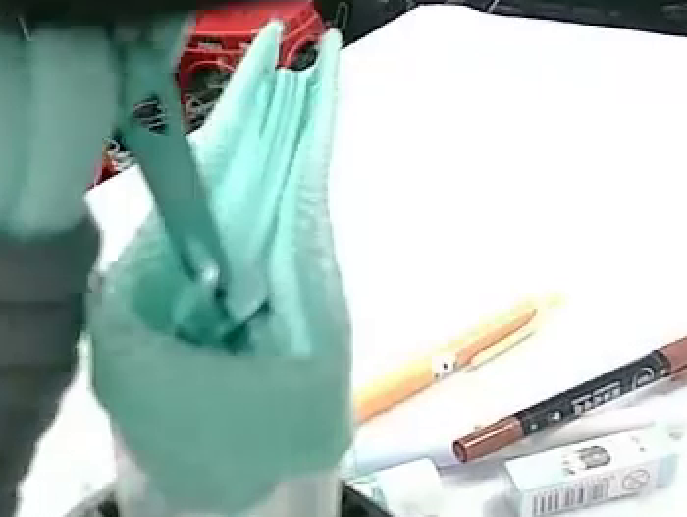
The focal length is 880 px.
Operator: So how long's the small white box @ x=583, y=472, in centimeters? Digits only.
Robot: 5.9
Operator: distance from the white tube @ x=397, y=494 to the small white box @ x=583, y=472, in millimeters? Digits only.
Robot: 63
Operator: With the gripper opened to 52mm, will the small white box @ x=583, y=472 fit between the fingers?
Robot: Yes.
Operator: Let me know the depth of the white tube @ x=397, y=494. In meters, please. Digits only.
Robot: 0.311
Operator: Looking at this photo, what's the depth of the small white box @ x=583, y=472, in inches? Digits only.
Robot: 11.9
